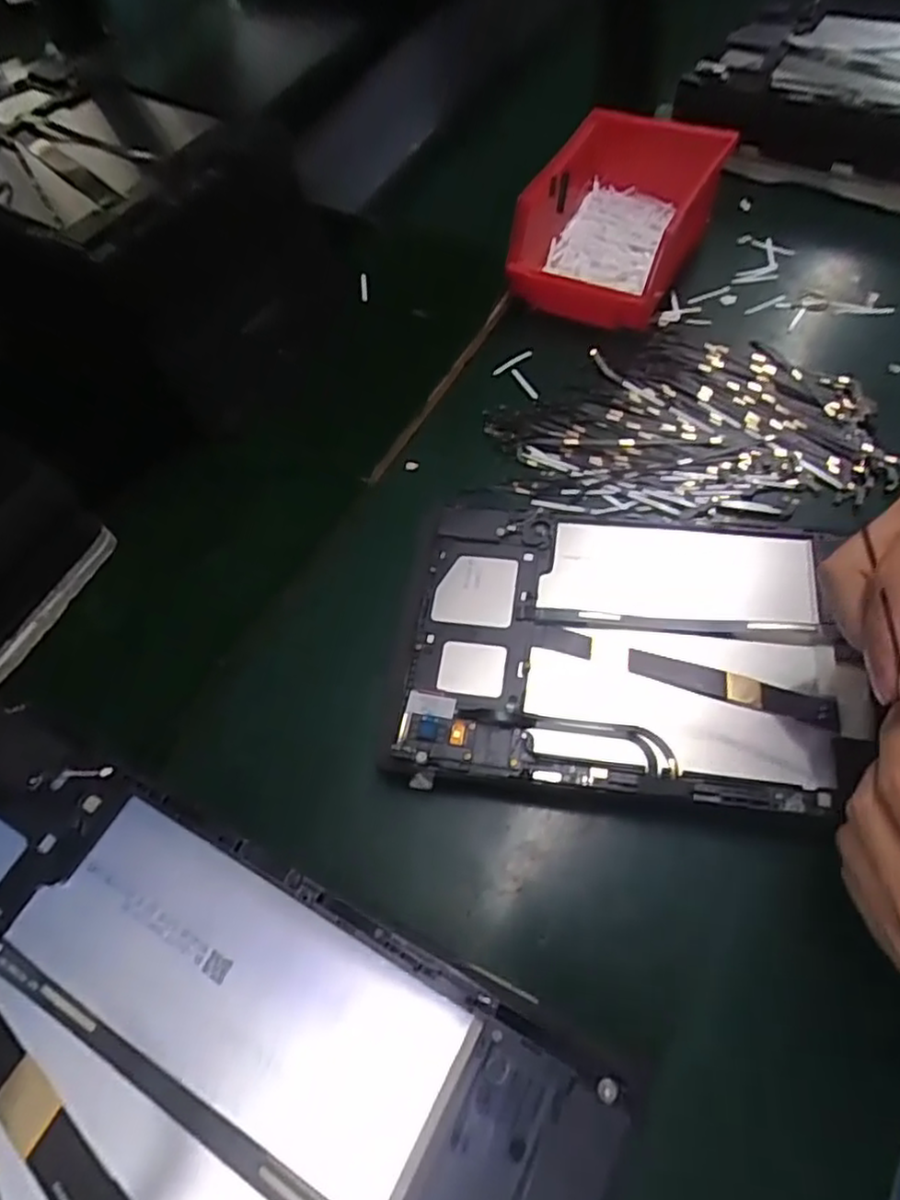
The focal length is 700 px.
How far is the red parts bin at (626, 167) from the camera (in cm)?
49.1
